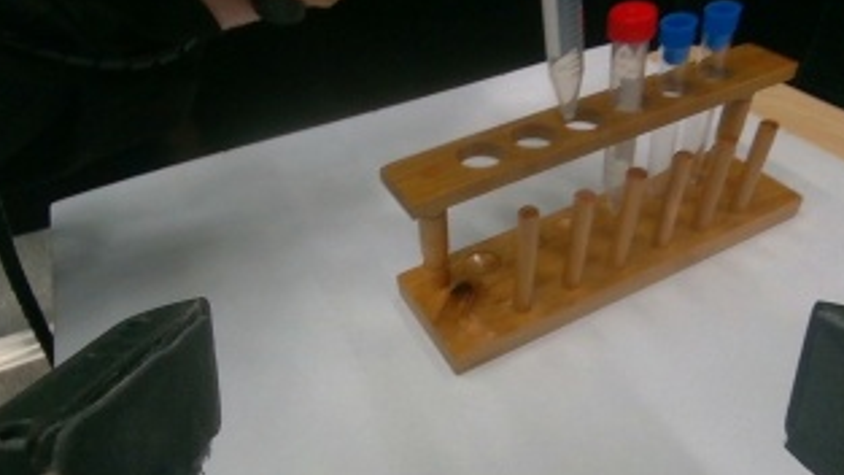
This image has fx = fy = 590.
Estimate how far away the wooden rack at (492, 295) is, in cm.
31.3
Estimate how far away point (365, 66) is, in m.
1.102
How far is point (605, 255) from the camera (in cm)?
32.2
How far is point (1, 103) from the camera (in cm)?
26.1
